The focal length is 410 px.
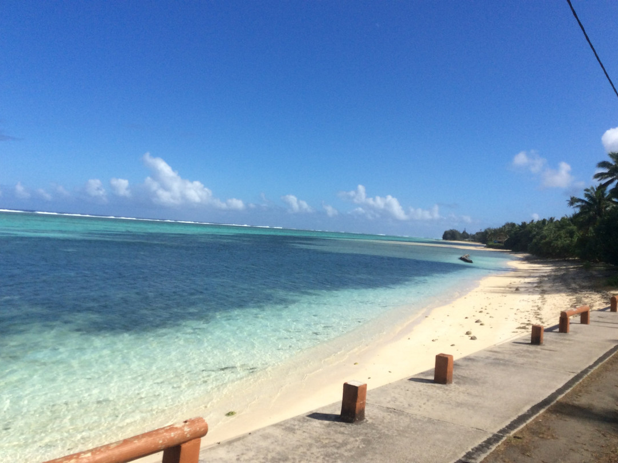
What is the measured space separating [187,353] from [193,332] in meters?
2.13

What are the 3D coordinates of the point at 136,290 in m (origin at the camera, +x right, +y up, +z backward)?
(-8.49, -2.93, -20.01)

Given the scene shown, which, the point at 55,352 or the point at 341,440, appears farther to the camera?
the point at 55,352

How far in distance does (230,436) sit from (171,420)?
1.39m

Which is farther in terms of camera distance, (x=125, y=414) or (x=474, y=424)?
(x=125, y=414)

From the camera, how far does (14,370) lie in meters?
8.92

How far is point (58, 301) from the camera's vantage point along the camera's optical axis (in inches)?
650

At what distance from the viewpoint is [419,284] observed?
28519 mm

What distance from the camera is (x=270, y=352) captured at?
1137 centimetres

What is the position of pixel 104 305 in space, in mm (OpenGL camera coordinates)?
(-8213, -2968, -16320)

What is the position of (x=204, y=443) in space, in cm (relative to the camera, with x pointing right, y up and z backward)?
(-153, -312, -597)

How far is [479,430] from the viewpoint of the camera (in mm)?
4910

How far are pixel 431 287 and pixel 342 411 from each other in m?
23.4

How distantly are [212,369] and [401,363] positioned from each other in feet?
15.6

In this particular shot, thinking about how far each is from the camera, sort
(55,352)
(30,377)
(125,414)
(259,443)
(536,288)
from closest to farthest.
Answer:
(259,443) → (125,414) → (30,377) → (55,352) → (536,288)

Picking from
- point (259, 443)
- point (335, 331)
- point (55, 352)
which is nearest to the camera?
point (259, 443)

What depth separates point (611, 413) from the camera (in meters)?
5.55

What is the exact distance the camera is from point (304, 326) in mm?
14591

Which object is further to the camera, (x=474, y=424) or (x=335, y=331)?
(x=335, y=331)

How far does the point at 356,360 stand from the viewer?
10936mm

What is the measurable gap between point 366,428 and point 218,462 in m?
1.83

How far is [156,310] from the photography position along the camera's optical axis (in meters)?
15.8

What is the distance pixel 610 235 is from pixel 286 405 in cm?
2803
